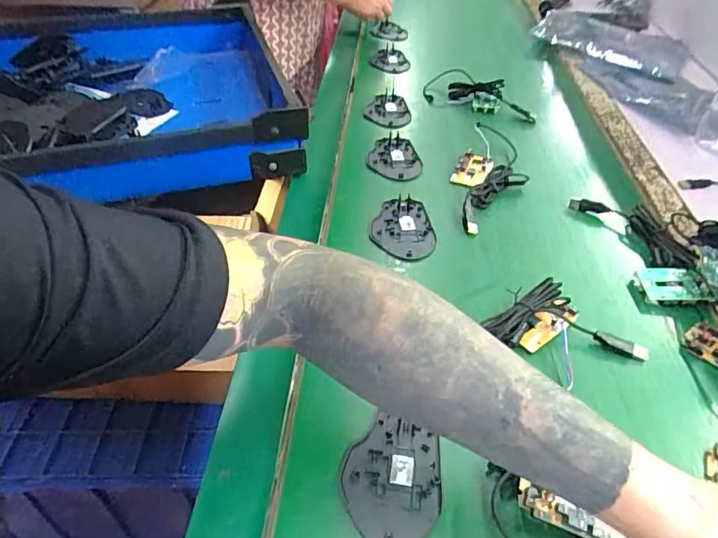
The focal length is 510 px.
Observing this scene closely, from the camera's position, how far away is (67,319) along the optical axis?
216mm

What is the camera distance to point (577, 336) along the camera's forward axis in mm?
495

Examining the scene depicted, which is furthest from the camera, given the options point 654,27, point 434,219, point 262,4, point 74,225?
point 654,27

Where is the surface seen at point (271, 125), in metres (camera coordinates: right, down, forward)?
(-0.107, -0.175, 0.623)

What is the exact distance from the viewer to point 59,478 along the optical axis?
2.621ft

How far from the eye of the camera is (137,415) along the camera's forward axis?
86.2 centimetres

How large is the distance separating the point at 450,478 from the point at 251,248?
0.228 m

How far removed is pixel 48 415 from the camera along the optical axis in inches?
33.48

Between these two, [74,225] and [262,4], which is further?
[262,4]

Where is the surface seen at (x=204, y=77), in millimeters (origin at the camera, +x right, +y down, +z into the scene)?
(-283, -352, 940)

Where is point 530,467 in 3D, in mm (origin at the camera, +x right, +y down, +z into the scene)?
(95, 110, 283)

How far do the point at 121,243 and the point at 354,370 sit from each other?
14.5 centimetres

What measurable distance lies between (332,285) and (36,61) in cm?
86.6

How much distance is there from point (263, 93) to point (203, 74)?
17.0 cm

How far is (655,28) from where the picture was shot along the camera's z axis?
1396mm

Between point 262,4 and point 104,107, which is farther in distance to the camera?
point 262,4

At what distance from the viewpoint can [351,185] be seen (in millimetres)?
692

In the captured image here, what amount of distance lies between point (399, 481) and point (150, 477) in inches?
22.74

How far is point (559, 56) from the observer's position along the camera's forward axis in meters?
1.107

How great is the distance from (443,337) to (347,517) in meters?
0.157

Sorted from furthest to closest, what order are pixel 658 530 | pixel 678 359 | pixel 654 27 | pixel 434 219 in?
pixel 654 27
pixel 434 219
pixel 678 359
pixel 658 530

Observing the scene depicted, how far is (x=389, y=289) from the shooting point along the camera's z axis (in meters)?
0.296

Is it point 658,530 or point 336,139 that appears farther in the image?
point 336,139
